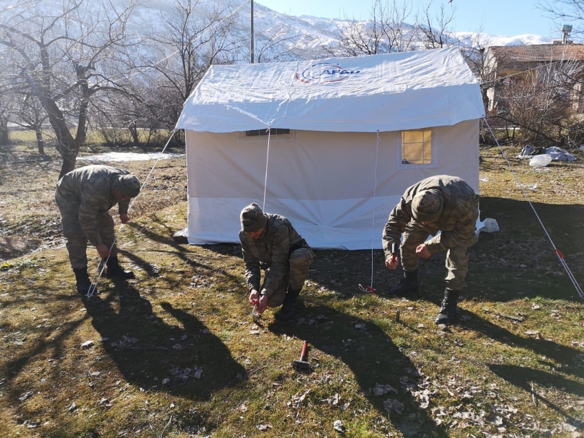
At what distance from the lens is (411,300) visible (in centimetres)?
496

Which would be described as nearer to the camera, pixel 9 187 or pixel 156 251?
pixel 156 251

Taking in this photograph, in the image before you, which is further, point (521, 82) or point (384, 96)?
point (521, 82)

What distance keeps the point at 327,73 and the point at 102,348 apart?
6.17 meters

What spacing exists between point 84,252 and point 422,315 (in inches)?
175

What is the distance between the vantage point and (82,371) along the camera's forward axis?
147 inches

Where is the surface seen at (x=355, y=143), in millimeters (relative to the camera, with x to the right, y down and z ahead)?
(1124, -1344, 6995)

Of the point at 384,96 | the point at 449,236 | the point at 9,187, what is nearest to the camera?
the point at 449,236

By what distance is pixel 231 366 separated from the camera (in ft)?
12.2

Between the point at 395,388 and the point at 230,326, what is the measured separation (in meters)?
1.96

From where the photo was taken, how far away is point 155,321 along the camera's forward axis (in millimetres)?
4630

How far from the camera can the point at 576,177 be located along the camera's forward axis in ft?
37.9

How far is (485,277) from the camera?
5615 millimetres

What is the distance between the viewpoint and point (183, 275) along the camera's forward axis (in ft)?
19.9

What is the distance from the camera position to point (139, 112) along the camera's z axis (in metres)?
10.4

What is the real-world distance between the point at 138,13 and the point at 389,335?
389 inches

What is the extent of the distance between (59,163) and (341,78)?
15.6 metres

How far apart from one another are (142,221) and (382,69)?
6111 millimetres

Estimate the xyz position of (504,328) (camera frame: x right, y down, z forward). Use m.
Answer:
(2.28, 1.18, 4.23)

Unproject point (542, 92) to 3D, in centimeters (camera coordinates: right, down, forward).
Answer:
(1054, -533, 1657)

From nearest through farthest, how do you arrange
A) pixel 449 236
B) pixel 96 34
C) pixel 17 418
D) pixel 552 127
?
pixel 17 418, pixel 449 236, pixel 96 34, pixel 552 127

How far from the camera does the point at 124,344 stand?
414 centimetres

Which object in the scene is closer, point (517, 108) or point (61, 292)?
point (61, 292)
